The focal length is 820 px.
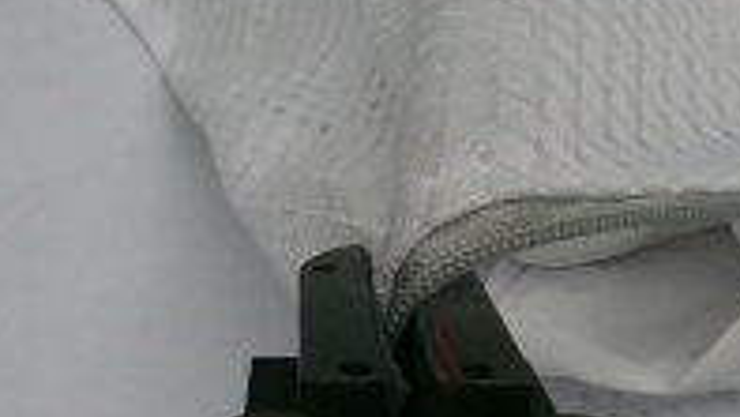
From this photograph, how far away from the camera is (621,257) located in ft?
0.647

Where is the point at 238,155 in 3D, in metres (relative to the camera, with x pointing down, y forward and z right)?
(-0.013, 0.204, -0.033)

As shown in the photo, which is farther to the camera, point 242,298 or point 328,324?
point 242,298

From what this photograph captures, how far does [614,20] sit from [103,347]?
5.12 inches

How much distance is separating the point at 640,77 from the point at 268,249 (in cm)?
8.3

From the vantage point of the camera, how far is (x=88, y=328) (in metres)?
0.183

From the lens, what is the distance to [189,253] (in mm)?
202

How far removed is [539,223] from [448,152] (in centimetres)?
2.4

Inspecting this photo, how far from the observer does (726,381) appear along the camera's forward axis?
17.0 centimetres

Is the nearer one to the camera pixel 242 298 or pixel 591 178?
pixel 591 178

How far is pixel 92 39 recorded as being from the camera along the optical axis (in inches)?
11.05

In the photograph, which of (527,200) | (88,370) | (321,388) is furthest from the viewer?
(88,370)

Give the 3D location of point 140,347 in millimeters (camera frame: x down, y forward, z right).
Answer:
(31, 179, -52)

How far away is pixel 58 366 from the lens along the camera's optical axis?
0.570 feet

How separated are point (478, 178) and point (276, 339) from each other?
7.4cm

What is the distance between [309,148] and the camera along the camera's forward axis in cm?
19.6

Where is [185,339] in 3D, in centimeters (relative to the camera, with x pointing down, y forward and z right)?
(3.0, 18.1, -4.2)

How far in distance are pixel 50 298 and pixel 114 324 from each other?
0.019 meters

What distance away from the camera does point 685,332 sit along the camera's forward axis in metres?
0.181

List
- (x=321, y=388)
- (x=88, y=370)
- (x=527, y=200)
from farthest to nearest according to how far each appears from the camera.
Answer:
1. (x=88, y=370)
2. (x=527, y=200)
3. (x=321, y=388)

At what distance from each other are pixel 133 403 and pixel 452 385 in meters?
0.108

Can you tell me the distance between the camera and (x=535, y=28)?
172 millimetres
